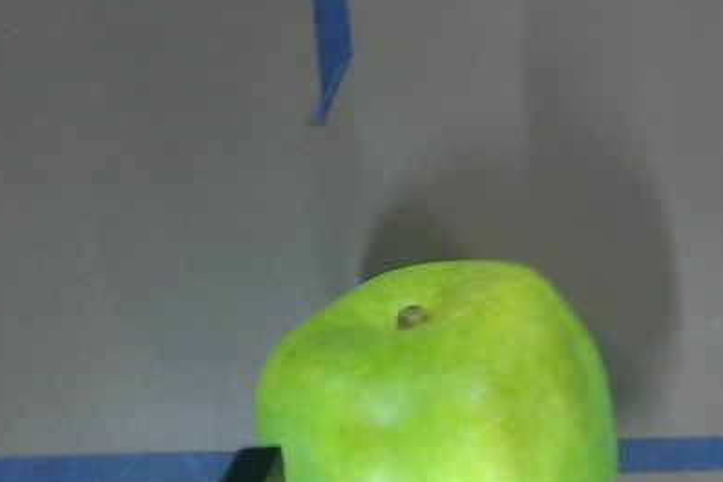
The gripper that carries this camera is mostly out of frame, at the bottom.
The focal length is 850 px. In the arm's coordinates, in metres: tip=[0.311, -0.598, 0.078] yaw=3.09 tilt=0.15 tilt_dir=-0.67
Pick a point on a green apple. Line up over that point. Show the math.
Green apple: at (437, 409)
Where the gripper would land: (542, 425)
Gap right in the image ≈ -0.022 m
Gap up in the image ≈ 0.005 m
Image right, in the arm's axes = (cos(yaw), sin(yaw)) = (cos(3.09), sin(3.09)) = (-0.999, 0.052)
Image up, in the arm's axes = (-sin(yaw), cos(yaw)) = (-0.052, -0.999)
Move = gap right · image right + gap up · image up = -0.022 · (-0.999, 0.052) + 0.005 · (-0.052, -0.999) = (0.022, -0.006) m
Goal = tip + move = (0.311, -0.598) + (0.022, -0.006) = (0.333, -0.604) m
Length of the move = √(0.022² + (-0.006)²) = 0.023 m
Lined up already (within 0.02 m)? 0.023 ≥ 0.02, so no
